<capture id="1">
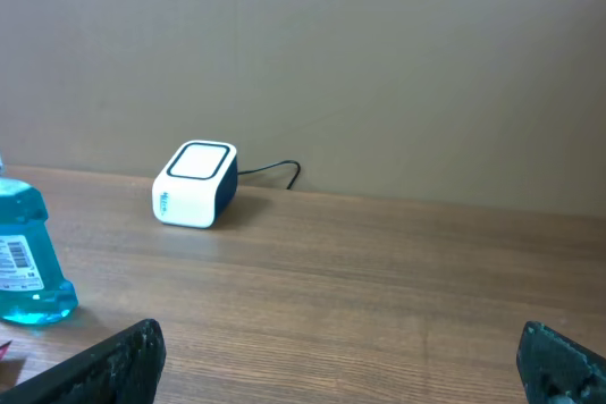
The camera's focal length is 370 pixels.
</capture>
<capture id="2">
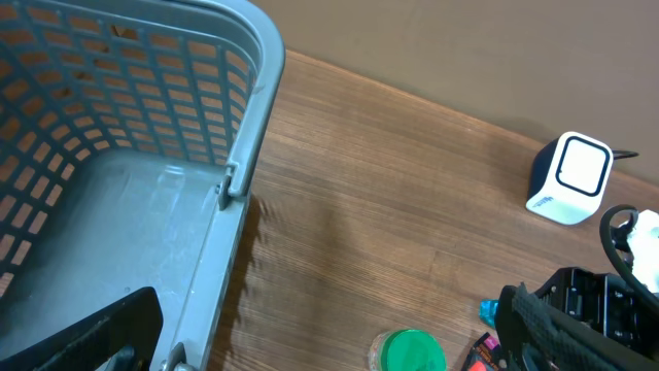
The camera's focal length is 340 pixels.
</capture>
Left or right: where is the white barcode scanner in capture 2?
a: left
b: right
b
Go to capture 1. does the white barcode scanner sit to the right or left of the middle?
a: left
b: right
a
